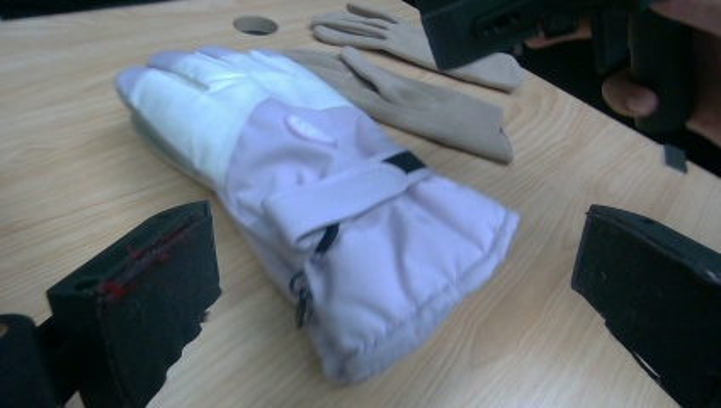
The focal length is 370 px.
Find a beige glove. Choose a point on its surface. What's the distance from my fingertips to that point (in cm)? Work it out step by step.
Where the fingertips would meet: at (392, 228), depth ≈ 11.4 cm
Beige glove: at (436, 113), depth ≈ 35.2 cm
Forward = object depth - fingertip depth = 35.2 - 11.4 = 23.8 cm
Right of the fingertips ≈ 6.2 cm
Down from the fingertips ≈ -9.5 cm
Distance = √(forward² + right² + down²) = √(23.8² + 6.2² + (-9.5)²) = 26.4 cm
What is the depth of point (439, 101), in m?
0.36
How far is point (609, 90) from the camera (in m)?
0.19
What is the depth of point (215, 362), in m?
0.18
